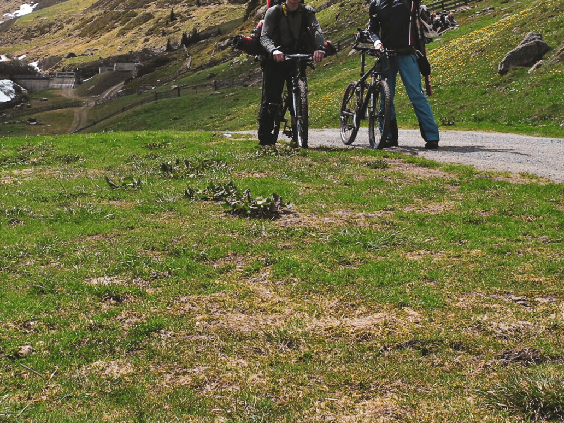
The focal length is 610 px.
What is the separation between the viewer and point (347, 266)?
6.76m

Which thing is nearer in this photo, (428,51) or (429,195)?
(429,195)

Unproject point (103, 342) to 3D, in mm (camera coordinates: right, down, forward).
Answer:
(-1446, 1049, 4854)

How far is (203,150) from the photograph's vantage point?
16.2 metres

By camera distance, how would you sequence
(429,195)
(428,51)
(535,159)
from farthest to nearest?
(428,51), (535,159), (429,195)

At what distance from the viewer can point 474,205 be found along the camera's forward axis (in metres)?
9.27

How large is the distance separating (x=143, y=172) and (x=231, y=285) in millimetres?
7270

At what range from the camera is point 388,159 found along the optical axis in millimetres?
13452

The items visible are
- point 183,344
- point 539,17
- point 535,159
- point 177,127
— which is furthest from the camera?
point 177,127

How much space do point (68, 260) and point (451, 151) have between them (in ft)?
34.7

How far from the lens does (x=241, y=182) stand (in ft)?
36.3

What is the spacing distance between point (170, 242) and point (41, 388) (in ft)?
12.0

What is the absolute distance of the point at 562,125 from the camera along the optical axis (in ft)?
68.5

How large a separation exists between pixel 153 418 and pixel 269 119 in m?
12.4

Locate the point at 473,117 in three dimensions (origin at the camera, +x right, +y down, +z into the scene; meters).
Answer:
(7.47, -3.80, 24.71)

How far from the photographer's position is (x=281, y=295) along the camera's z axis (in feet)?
19.5

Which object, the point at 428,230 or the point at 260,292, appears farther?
the point at 428,230

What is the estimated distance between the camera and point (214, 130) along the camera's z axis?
38.7 m

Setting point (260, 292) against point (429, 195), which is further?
point (429, 195)

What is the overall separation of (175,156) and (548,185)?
8.62 m

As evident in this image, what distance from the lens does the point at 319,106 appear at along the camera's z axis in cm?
3449

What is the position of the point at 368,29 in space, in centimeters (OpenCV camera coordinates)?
(210, -447, 1480)

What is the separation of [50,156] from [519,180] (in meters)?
11.3
